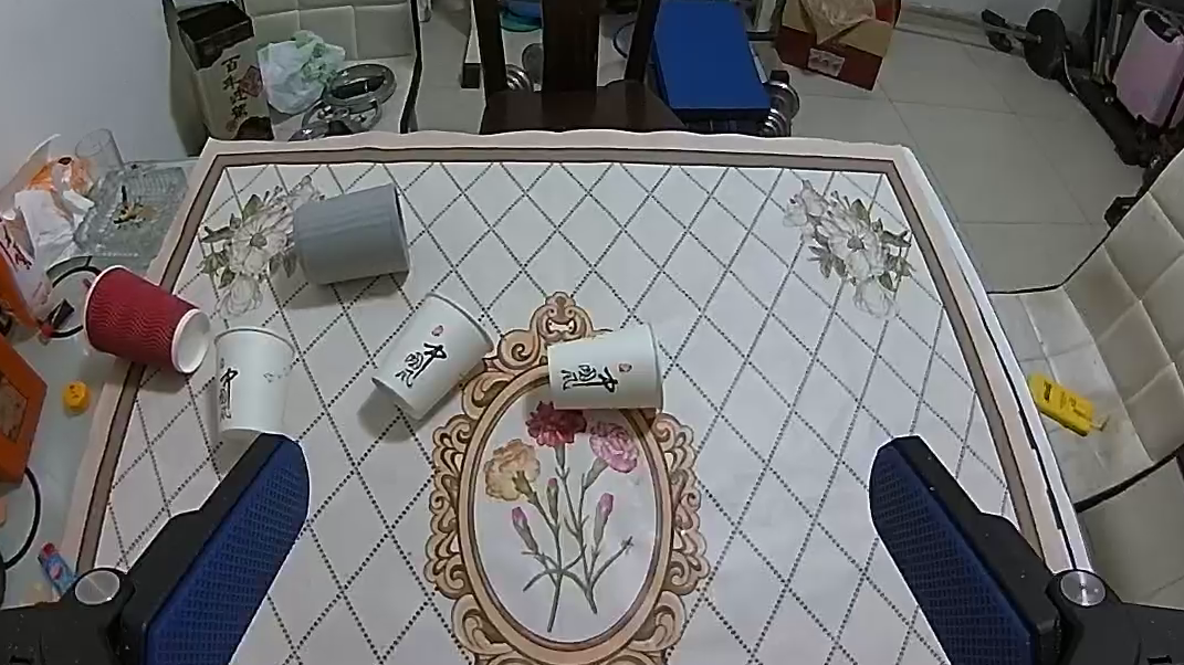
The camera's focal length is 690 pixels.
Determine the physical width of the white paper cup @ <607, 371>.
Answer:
6.1 centimetres
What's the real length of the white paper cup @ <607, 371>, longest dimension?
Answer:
8.6 centimetres
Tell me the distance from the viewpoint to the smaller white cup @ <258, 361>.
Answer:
51.3 centimetres
